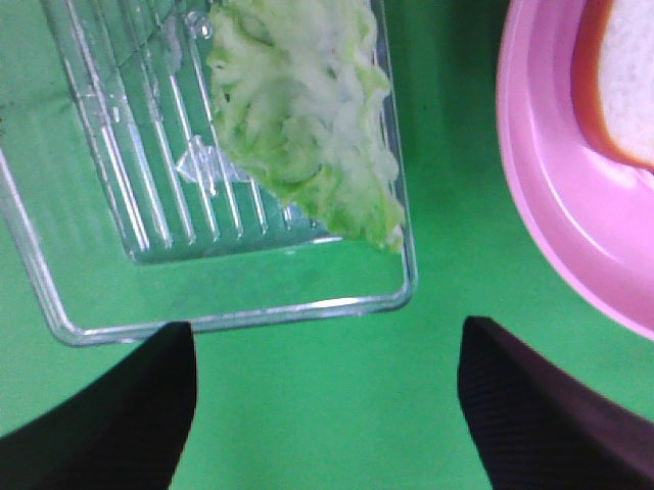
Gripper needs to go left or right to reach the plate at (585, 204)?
right

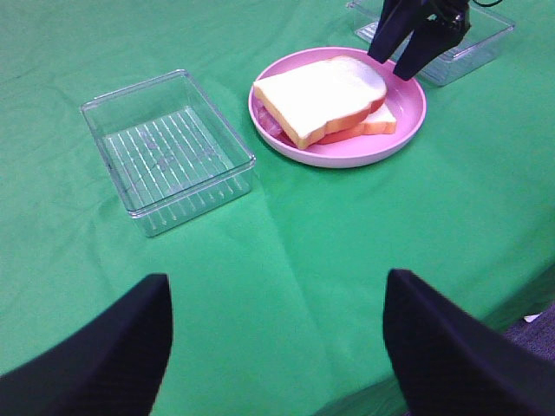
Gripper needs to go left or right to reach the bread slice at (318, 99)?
right

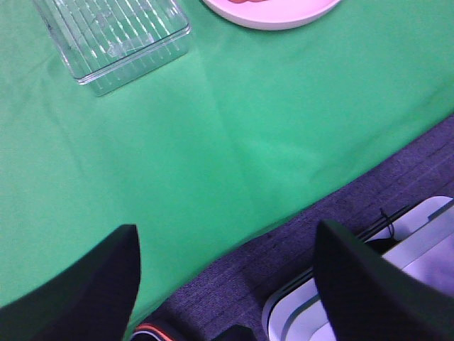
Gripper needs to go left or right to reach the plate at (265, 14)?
right

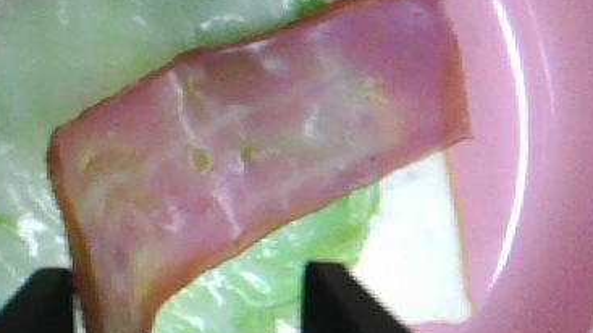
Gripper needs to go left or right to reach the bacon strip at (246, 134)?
right

